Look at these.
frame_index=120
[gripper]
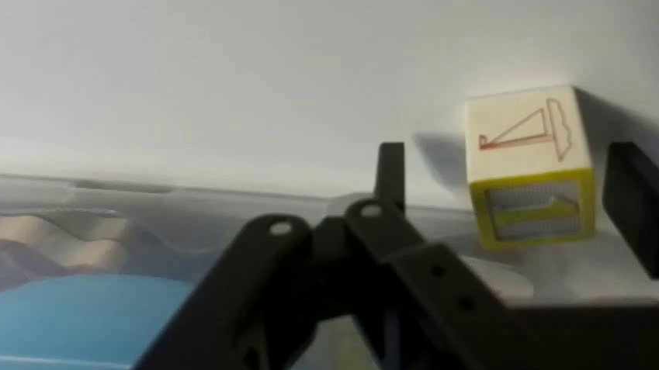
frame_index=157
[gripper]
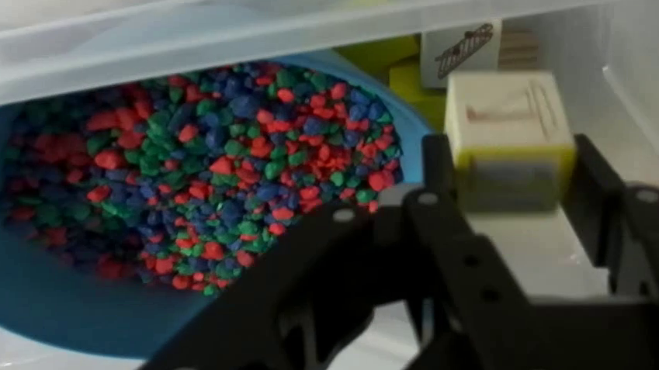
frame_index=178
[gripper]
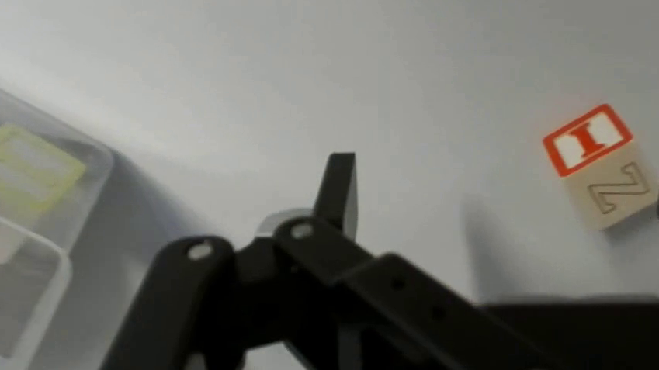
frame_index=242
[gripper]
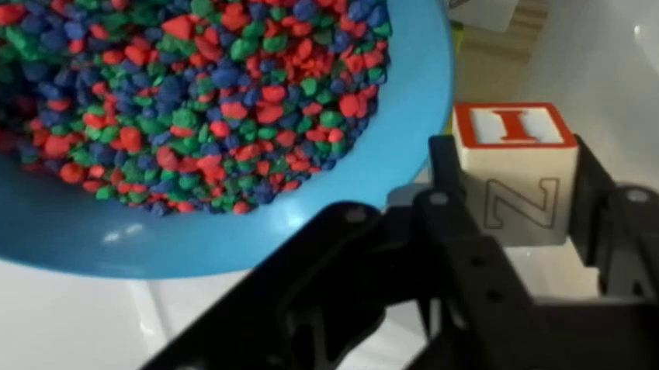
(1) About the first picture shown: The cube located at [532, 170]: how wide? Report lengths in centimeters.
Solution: About 3 cm, judging by the image.
